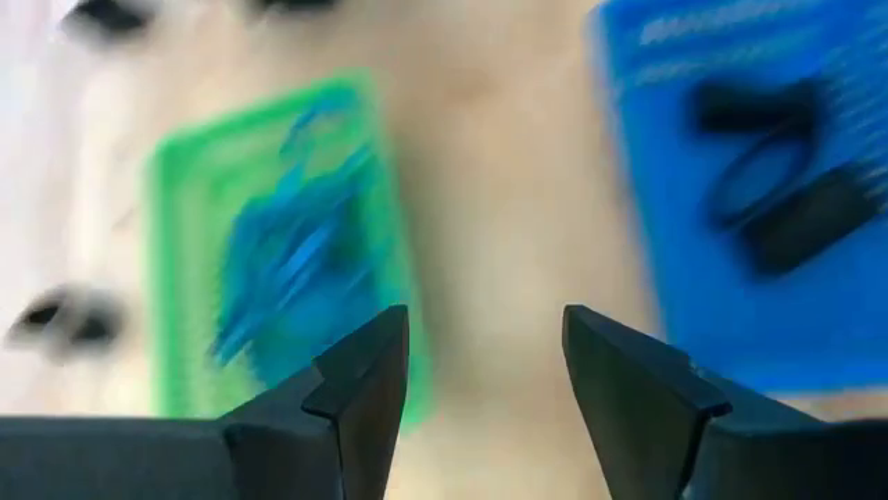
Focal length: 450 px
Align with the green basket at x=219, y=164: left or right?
The green basket at x=219, y=164? left.
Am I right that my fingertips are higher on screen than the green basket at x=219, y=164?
No.
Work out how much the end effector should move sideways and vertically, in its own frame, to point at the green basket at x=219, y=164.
Move 0.12 m left and 0.02 m up.
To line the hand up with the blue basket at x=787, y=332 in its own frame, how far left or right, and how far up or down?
It's 0.13 m right and 0.04 m down in the gripper's frame.
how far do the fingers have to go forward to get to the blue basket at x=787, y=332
0.06 m.
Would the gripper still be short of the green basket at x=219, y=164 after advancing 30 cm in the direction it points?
no
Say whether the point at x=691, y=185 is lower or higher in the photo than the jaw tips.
In the photo, the point at x=691, y=185 appears higher than the jaw tips.
